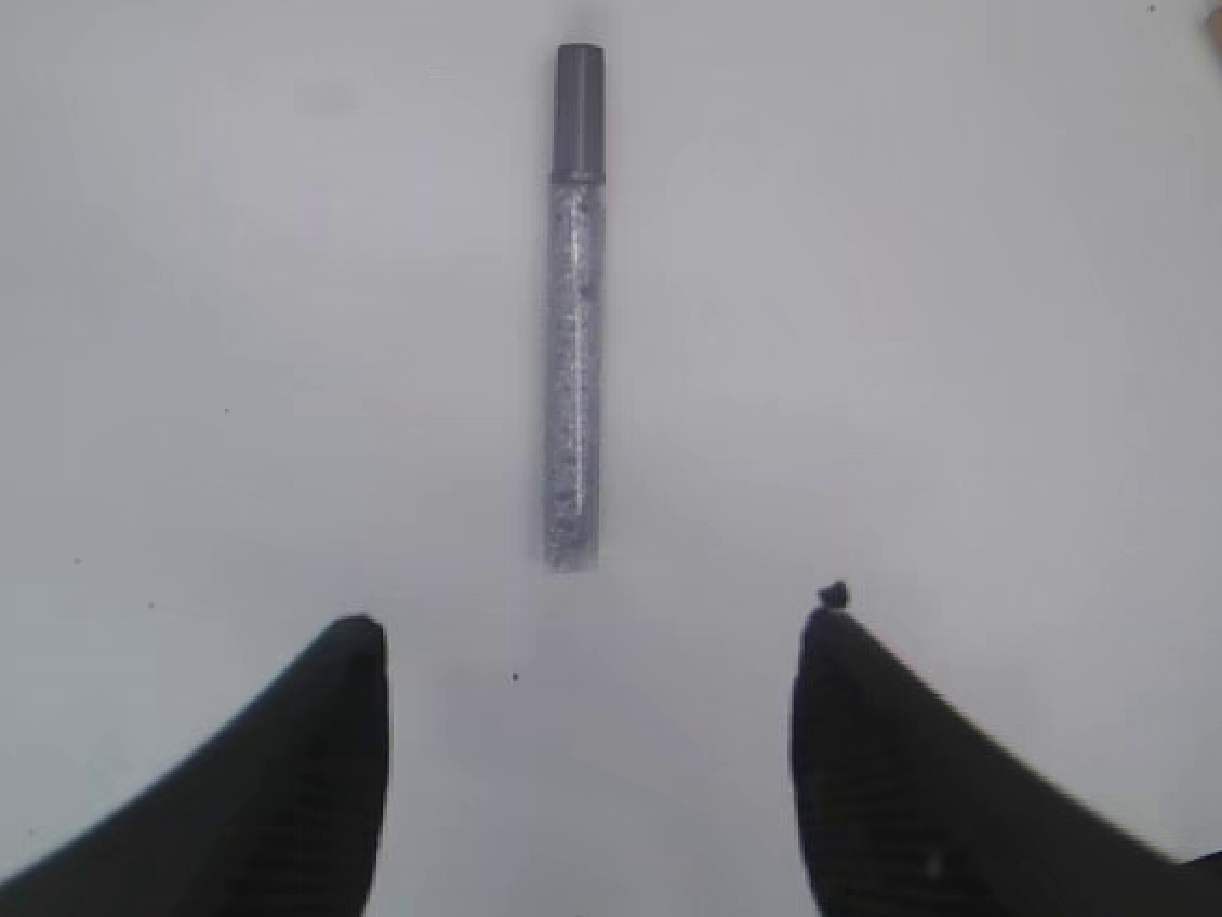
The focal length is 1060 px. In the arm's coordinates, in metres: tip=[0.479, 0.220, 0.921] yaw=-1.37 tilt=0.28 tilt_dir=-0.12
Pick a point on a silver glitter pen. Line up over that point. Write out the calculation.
Silver glitter pen: pixel (578, 137)
Going straight down, the gripper lands at: (529, 487)
Error right in the picture ≈ 0.011 m
Error up in the picture ≈ 0.088 m
Picture right, in the arm's axes = (cos(yaw), sin(yaw)) = (cos(-1.37), sin(-1.37)) = (0.199, -0.980)
Picture up, in the arm's axes = (-sin(yaw), cos(yaw)) = (0.980, 0.199)
Move = error right * picture right + error up * picture up = 0.011 * (0.199, -0.980) + 0.088 * (0.980, 0.199) = (0.088, 0.007) m
Goal = tip + move = (0.479, 0.220) + (0.088, 0.007) = (0.567, 0.227) m
Length of the move = sqrt(0.088^2 + 0.007^2) = 0.088 m
Lined up already (within 0.02 m)? 0.088 >= 0.02, so no
